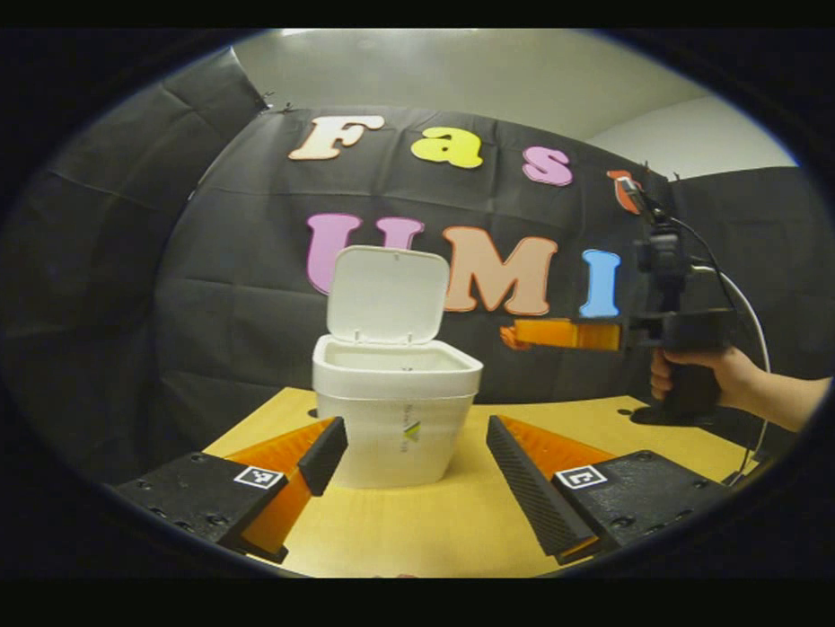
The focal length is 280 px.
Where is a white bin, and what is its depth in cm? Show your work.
Pixel: (394, 419)
Edge pixels: (312, 365), (482, 370)
Span in the image = √((482 - 312)² + (370 - 365)²) = 170 px
Actual span ≈ 20.4 cm
Depth = focal length × actual span / span in the image = 280 × 20.4 / 170 = 33.6 cm
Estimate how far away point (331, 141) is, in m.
0.754
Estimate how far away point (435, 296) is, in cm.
49.9
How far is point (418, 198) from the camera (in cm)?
77.4
